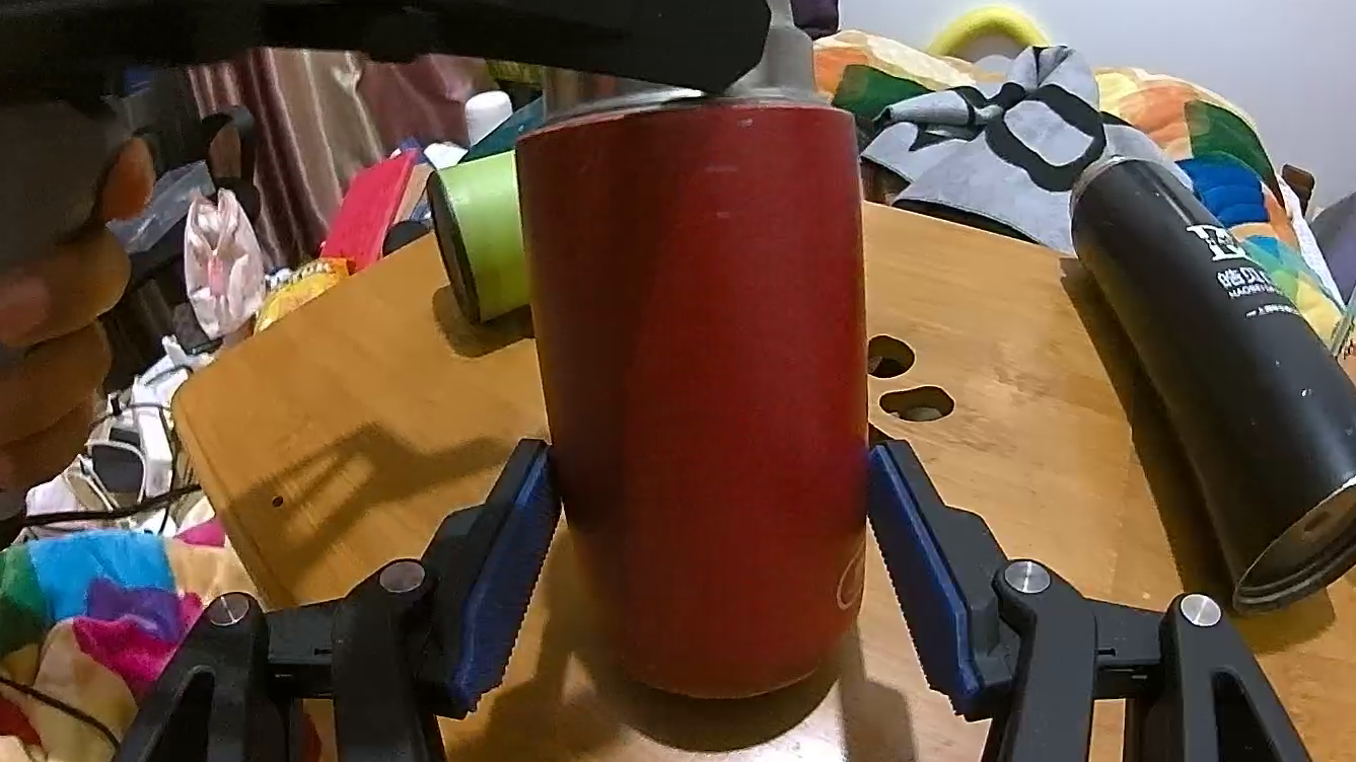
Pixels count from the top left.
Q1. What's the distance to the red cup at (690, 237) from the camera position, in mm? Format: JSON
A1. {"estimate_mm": 85}

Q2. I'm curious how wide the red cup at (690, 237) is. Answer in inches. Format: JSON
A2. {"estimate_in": 2.1}

